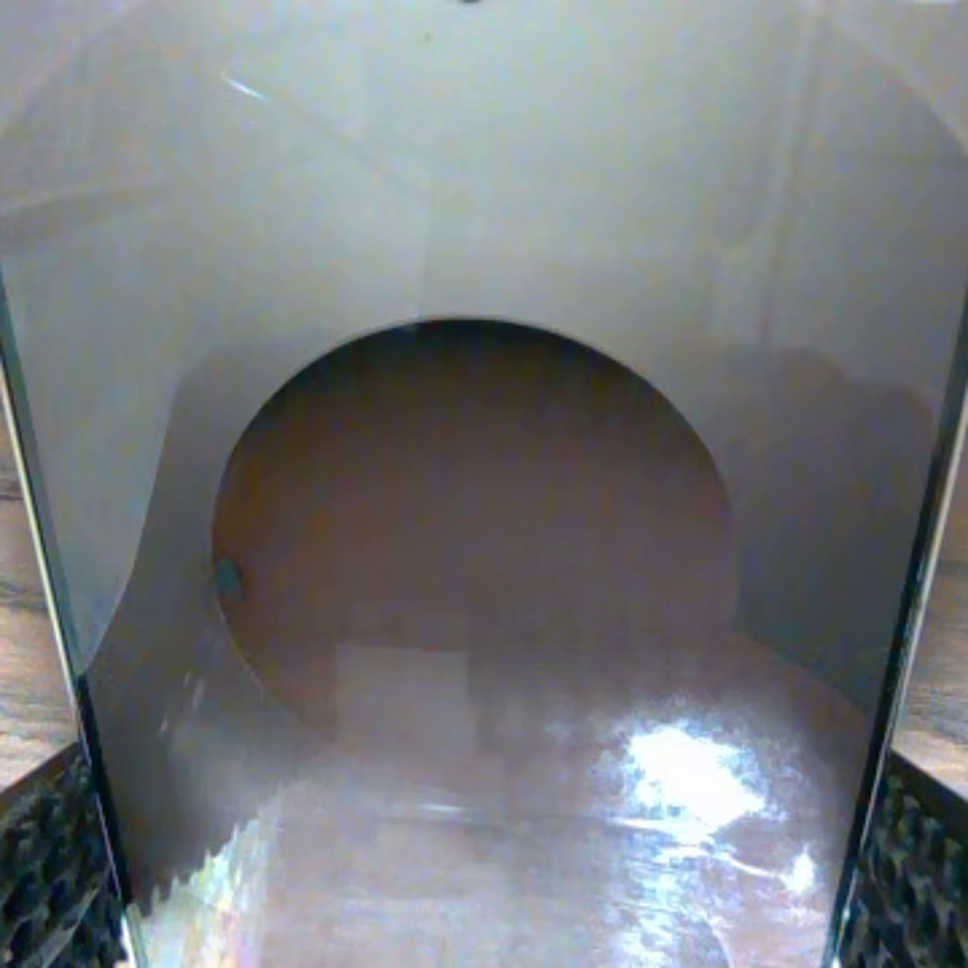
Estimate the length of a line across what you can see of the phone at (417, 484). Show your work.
True size ≈ 8.2 cm
Edges: (28, 484), (950, 484)
Size in the image = 950 - 28 = 922 px
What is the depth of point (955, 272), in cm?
7.0
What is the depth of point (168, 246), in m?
0.069
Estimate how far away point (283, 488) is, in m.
0.075
